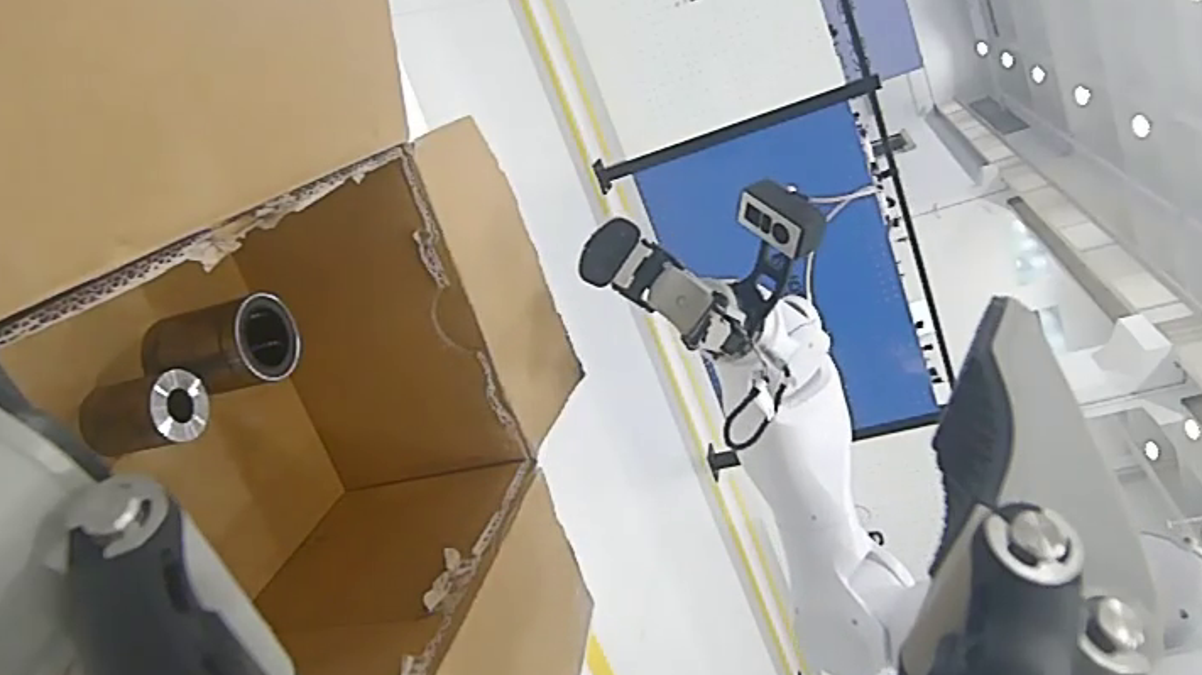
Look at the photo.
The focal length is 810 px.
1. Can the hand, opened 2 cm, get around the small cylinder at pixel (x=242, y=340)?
nope
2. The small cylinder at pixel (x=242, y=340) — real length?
8.3 cm
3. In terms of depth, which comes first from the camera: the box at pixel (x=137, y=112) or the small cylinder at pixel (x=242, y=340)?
the box
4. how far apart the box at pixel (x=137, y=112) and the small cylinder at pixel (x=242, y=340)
18.1 cm
